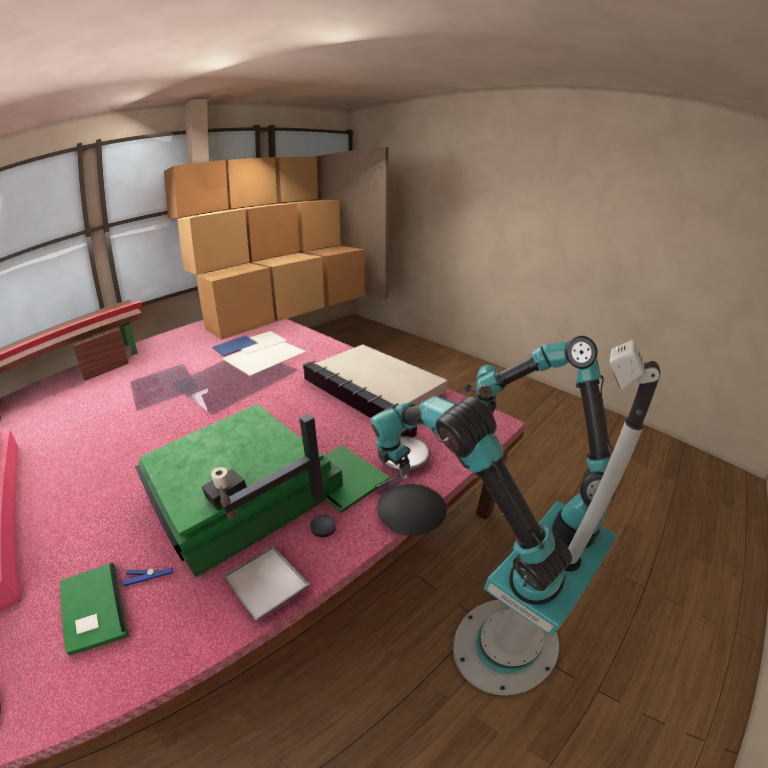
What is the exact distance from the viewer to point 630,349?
731mm

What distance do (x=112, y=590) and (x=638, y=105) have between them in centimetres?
453.2

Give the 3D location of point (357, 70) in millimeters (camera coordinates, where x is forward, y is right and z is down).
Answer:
(2583, -236, -2787)

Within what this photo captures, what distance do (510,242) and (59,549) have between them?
4227 millimetres

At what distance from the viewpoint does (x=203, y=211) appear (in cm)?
318.0

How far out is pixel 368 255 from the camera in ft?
12.88

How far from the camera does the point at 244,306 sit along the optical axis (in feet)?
10.16

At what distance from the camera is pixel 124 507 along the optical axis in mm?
1384

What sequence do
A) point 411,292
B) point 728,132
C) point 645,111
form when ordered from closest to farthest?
point 728,132, point 645,111, point 411,292

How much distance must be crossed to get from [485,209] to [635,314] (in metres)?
1.85

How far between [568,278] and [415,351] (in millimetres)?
1988

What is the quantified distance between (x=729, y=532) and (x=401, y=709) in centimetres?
260.9

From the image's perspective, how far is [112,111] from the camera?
2.36m

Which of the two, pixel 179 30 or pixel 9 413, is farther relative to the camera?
pixel 9 413

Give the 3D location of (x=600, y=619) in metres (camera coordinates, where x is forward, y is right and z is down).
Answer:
(1.566, 1.180, 1.284)

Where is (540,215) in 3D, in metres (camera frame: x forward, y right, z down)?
(3.213, 1.506, -1.621)

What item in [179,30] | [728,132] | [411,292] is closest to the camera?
[179,30]

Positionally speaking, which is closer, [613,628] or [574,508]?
[574,508]

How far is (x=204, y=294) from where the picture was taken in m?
3.02

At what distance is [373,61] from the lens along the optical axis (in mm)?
2354

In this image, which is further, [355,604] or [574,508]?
[355,604]

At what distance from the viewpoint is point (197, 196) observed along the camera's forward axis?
3.07 metres

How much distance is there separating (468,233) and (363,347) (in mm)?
2115
